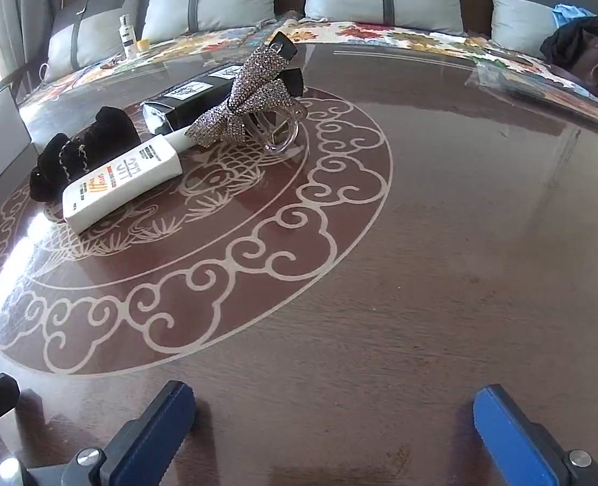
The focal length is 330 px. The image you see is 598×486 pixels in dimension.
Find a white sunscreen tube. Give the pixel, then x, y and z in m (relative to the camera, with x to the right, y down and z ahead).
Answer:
(123, 184), at (-0.108, -0.039, 0.182)

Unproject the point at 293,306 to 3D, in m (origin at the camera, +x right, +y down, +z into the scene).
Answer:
(-0.002, 0.026, 0.136)

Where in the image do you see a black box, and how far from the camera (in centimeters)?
(198, 98), 23.0 centimeters

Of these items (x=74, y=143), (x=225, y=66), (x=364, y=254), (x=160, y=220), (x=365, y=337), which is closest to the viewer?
(x=365, y=337)

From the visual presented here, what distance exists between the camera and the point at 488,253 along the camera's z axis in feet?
0.486

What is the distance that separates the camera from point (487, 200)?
17.6 cm

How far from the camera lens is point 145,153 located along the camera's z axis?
0.686 feet

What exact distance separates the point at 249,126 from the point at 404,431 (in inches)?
7.37

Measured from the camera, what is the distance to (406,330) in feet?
0.406

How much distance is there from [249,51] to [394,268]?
1.482ft

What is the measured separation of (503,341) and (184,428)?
0.425ft

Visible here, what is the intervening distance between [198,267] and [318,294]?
0.060m

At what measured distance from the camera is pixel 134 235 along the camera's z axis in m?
0.176

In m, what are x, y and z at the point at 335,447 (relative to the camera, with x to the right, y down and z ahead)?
(0.011, 0.068, 0.095)

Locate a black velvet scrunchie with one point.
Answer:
[82,155]

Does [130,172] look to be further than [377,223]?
Yes

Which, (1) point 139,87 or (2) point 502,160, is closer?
(2) point 502,160

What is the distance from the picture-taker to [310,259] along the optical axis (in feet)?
0.500

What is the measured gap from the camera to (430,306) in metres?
0.130

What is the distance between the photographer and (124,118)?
8.78 inches
